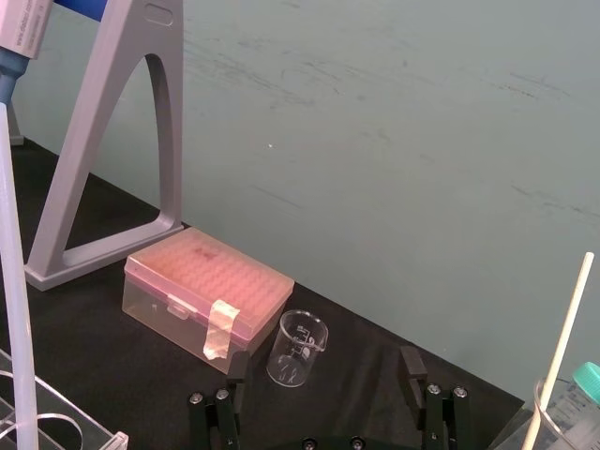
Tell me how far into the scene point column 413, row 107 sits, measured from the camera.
58.2 cm.
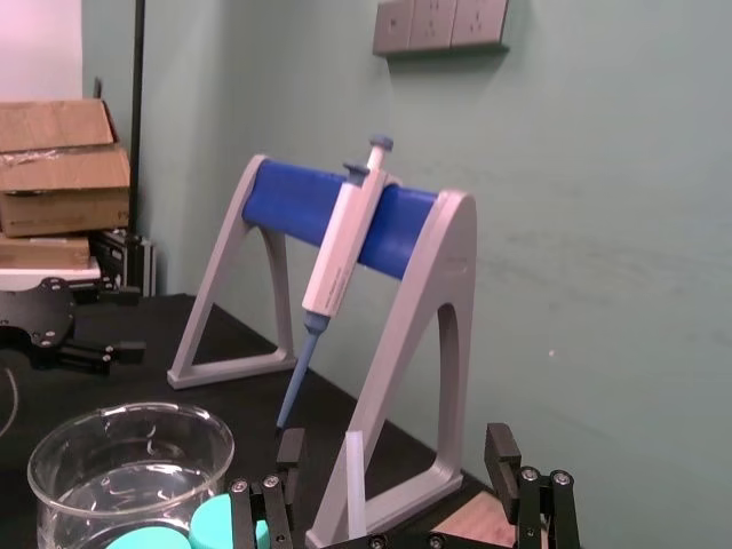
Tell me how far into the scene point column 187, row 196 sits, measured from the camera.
146.3 cm.
